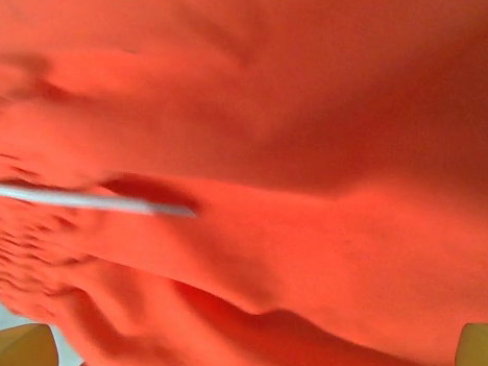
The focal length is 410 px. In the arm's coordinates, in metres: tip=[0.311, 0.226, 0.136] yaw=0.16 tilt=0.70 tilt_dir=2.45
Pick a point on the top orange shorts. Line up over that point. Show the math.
Top orange shorts: at (362, 104)
Where the gripper would land: (349, 289)
Offset right in the image ≈ 0.010 m
Offset up in the image ≈ 0.068 m
Image right, in the arm's axes = (cos(yaw), sin(yaw)) = (cos(0.16), sin(0.16)) = (0.987, 0.159)
Image up, in the arm's axes = (-sin(yaw), cos(yaw)) = (-0.159, 0.987)
Move = offset right × image right + offset up × image up = 0.010 × (0.987, 0.159) + 0.068 × (-0.159, 0.987) = (-0.001, 0.069) m
New position = tip + move = (0.311, 0.226) + (-0.001, 0.069) = (0.310, 0.295) m
Length of the move = √((-0.001)² + 0.069²) = 0.069 m
Lined up to begin with (within 0.02 m)? 0.069 ≥ 0.02, so no
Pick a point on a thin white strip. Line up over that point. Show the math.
Thin white strip: at (49, 196)
Where the gripper would land: (349, 289)
Offset right in the image ≈ -0.124 m
Offset up in the image ≈ 0.038 m
Image right, in the arm's axes = (cos(yaw), sin(yaw)) = (cos(0.16), sin(0.16)) = (0.987, 0.159)
Image up, in the arm's axes = (-sin(yaw), cos(yaw)) = (-0.159, 0.987)
Move = offset right × image right + offset up × image up = -0.124 × (0.987, 0.159) + 0.038 × (-0.159, 0.987) = (-0.128, 0.018) m
New position = tip + move = (0.311, 0.226) + (-0.128, 0.018) = (0.183, 0.244) m
Length of the move = √((-0.128)² + 0.018²) = 0.129 m
Lined up to begin with (within 0.02 m)? 0.129 ≥ 0.02, so no
